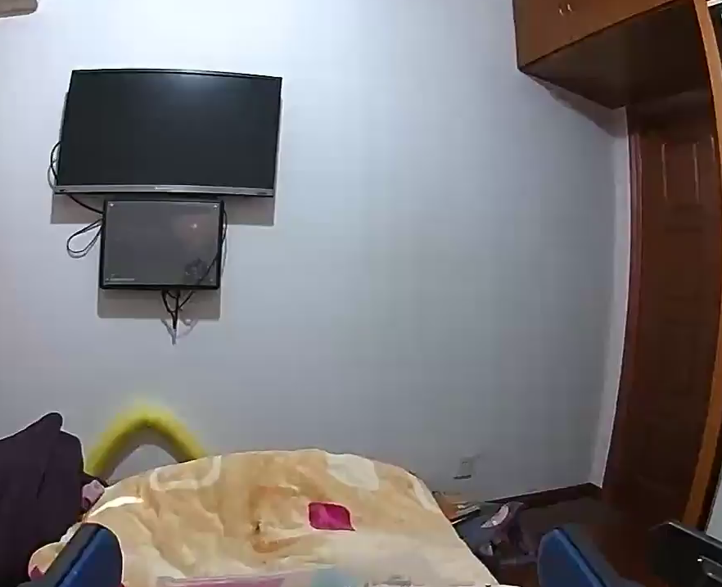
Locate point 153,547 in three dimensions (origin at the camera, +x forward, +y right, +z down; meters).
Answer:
(0.734, -0.359, 0.427)

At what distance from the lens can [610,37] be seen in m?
1.62

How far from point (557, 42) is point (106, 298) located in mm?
2015

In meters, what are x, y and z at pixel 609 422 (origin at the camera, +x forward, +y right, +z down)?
(2.306, 1.288, 0.608)

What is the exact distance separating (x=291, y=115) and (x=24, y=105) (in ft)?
3.15

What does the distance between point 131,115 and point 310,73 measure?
0.67 metres

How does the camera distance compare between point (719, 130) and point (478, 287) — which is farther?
point (478, 287)

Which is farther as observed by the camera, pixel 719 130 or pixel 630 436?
pixel 630 436

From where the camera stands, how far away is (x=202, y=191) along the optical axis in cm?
155.2

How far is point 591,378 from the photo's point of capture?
7.555 feet

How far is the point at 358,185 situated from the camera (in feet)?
5.99

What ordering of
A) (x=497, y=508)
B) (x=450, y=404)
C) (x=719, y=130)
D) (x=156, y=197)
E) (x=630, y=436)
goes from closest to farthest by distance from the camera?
(x=719, y=130) < (x=156, y=197) < (x=497, y=508) < (x=450, y=404) < (x=630, y=436)

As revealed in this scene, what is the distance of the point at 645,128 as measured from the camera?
7.156 feet

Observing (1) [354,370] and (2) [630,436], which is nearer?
(1) [354,370]

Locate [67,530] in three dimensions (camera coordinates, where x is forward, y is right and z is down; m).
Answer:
(0.732, -0.541, 0.413)

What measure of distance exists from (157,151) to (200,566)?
126.8 cm

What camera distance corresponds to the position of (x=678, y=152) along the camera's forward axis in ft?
6.51

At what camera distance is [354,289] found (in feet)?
6.00

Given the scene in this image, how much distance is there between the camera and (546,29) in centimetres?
189.9

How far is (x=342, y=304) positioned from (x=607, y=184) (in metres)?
1.55

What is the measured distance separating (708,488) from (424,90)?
5.707 ft

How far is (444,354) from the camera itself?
1973 mm

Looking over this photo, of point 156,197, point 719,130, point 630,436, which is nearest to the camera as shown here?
point 719,130
